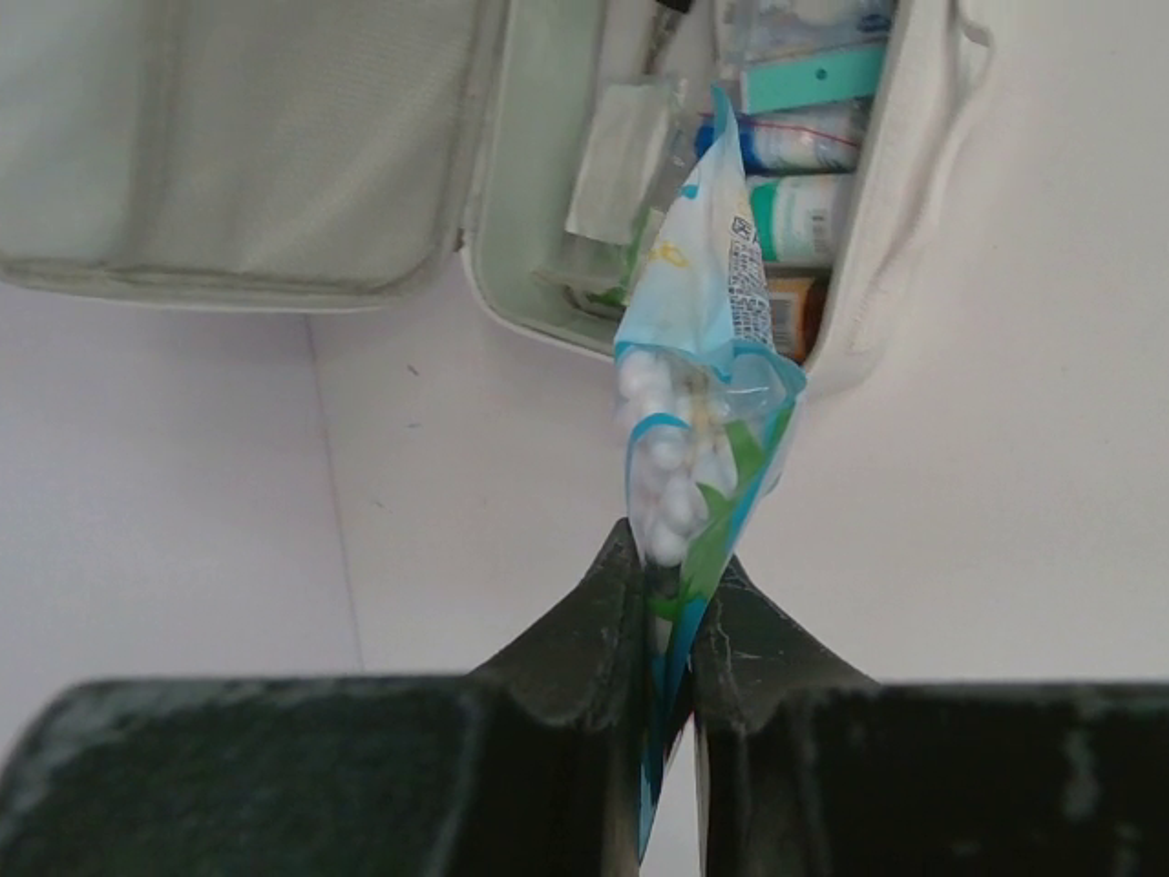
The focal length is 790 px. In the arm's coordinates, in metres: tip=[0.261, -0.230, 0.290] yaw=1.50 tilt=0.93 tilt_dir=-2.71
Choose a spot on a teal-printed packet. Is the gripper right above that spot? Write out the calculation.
Teal-printed packet: pixel (709, 382)
Where the gripper would land: (988, 430)
Offset right in the image: about 0.011 m, ignoring height (the point only appears left of the landing spot because of the viewpoint)
Offset up in the image: about 0.029 m
Image right, in the arm's axes = (cos(yaw), sin(yaw)) = (cos(1.50), sin(1.50)) = (0.071, 0.997)
Image up, in the arm's axes = (-sin(yaw), cos(yaw)) = (-0.997, 0.071)
Move = offset right * image right + offset up * image up = 0.011 * (0.071, 0.997) + 0.029 * (-0.997, 0.071) = (-0.028, 0.013) m
Target = tip + move = (0.261, -0.230) + (-0.028, 0.013) = (0.233, -0.217) m
Distance to move = sqrt((-0.028)^2 + 0.013^2) = 0.031 m
Lined up (within 0.02 m)? 0.031 >= 0.02, so no
